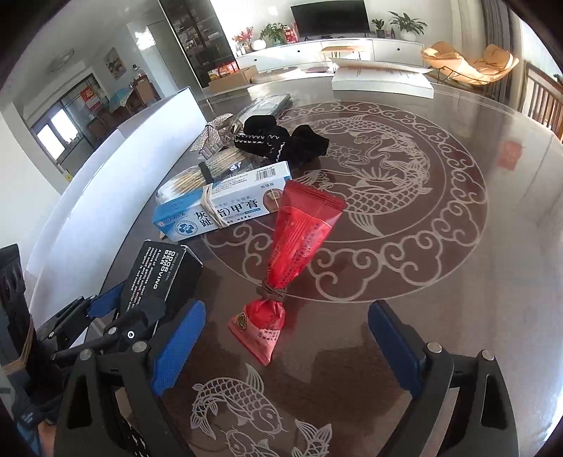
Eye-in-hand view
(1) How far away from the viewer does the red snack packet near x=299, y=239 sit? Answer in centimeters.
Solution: Roughly 13 centimeters.
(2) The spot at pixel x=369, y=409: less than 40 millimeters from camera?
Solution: No.
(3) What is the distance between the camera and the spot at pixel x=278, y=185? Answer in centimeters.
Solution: Roughly 18 centimeters.
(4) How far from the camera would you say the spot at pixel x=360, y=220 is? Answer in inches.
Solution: Roughly 7 inches.
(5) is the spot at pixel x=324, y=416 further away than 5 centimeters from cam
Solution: Yes.
